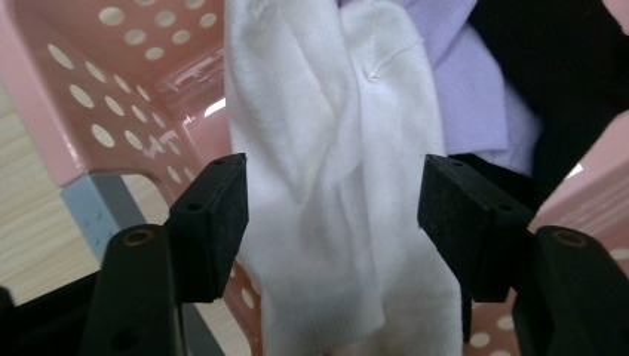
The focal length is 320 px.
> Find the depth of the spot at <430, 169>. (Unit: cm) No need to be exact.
9 cm
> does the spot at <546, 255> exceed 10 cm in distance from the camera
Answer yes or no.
no
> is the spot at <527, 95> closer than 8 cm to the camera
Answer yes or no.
no
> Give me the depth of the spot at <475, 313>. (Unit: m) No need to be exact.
0.16 m
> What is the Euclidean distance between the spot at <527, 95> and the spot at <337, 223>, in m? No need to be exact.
0.11 m
